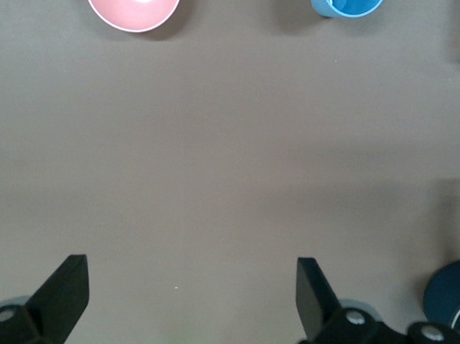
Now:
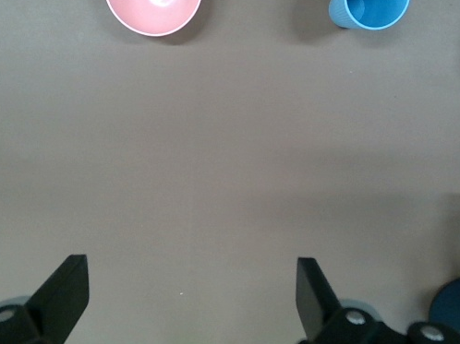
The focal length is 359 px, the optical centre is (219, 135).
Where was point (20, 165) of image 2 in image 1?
[11, 166]
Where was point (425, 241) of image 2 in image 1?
[417, 227]
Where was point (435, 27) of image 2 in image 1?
[418, 12]
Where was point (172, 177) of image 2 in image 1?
[161, 172]
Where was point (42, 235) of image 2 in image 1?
[35, 234]
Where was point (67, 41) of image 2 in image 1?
[52, 41]
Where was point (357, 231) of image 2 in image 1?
[349, 219]
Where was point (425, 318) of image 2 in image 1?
[420, 306]
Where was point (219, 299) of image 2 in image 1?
[214, 292]
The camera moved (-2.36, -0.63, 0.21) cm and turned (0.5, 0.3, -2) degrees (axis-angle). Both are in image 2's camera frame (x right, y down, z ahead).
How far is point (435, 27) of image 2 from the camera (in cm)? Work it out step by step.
Match in image 1: (418, 12)
Lens distortion: small
Corrected for the turn = (418, 12) rotated by (-0.5, -0.3, 2) degrees = (419, 23)
Parallax in x = 419 - 435 = -16 px
Pixels from centre = 419 - 219 = 200 px
Depth = (focal length * move right - pixels from centre * move ahead) / parallax = (359 * (-2.36) - 200 * 0.21) / (-16) = (-847.24 - 42) / (-16) = -889.24 / (-16) = 55.6 cm
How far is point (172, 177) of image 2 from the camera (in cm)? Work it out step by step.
Match in image 1: (161, 172)
Lens distortion: small
Corrected for the turn = (161, 172) rotated by (-0.5, -0.3, 2) degrees = (158, 173)
Parallax in x = 158 - 172 = -14 px
Pixels from centre = 158 - 219 = -61 px
Depth = (focal length * move right - pixels from centre * move ahead) / parallax = (359 * (-2.36) - (-61) * 0.21) / (-14) = (-847.24 - (-12.81)) / (-14) = -834.43 / (-14) = 59.6 cm
